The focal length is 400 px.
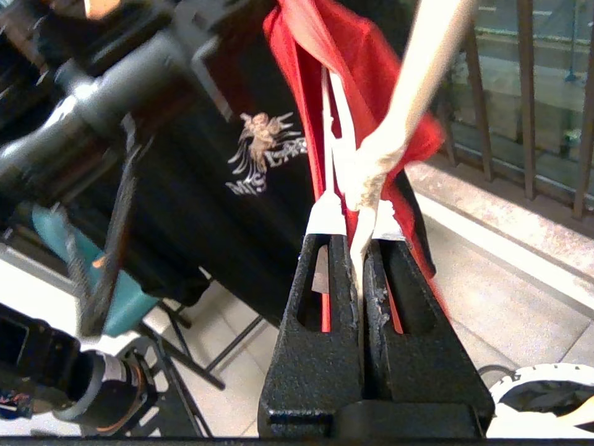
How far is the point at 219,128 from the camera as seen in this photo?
0.519 m

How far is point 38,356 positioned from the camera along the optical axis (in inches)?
17.92

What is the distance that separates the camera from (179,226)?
22.30 inches

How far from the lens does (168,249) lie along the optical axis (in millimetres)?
589

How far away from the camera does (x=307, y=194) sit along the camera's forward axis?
63.1 centimetres

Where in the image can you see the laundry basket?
(578, 399)

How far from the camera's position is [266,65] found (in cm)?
50.9
